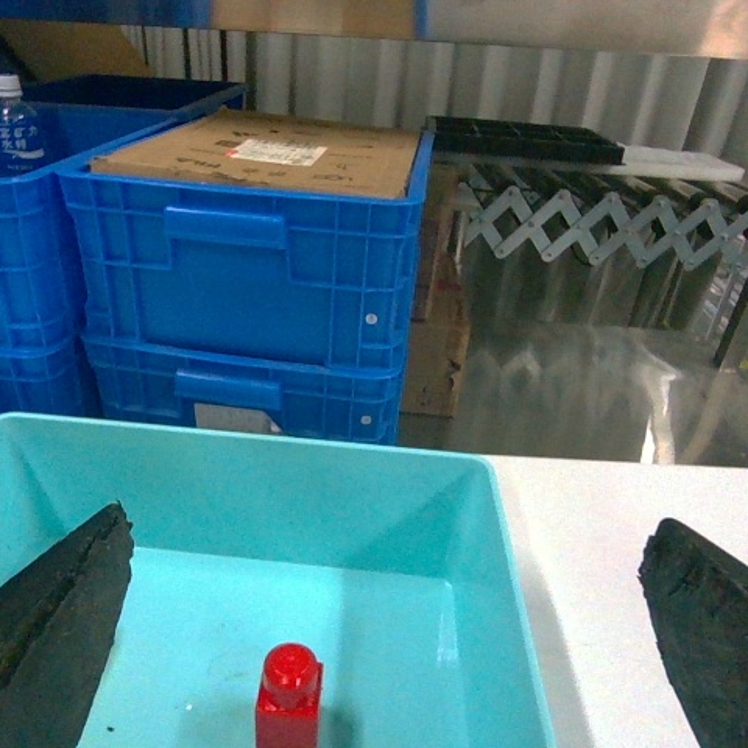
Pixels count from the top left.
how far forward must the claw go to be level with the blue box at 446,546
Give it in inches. 9.0 inches.
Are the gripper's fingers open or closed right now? The gripper is open, with its two dark fingers spread wide apart.
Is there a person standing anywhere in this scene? No, there is nobody in view.
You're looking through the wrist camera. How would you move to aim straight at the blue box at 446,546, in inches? Right 2.5 inches and down 8.9 inches.
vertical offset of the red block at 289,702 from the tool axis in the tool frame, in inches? Down 8.2 inches.
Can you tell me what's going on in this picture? Two dark gripper fingers reach over a white table with a turquoise bin holding a small red block, while stacked blue plastic crates, cardboard and a metal scissor-style lattice stand in the background.
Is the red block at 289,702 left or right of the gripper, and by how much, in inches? Left 1.2 inches.
